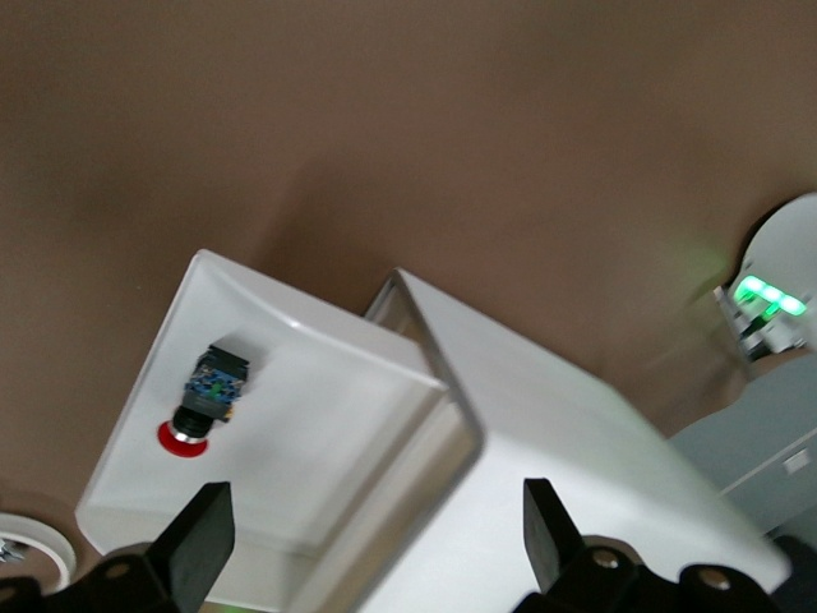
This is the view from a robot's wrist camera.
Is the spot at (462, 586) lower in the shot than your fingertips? Yes.
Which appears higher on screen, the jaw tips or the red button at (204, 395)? The red button at (204, 395).
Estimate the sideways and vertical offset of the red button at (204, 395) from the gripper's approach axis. Left by 13.3cm, then down by 2.2cm.
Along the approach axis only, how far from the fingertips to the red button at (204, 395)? 18.2cm.
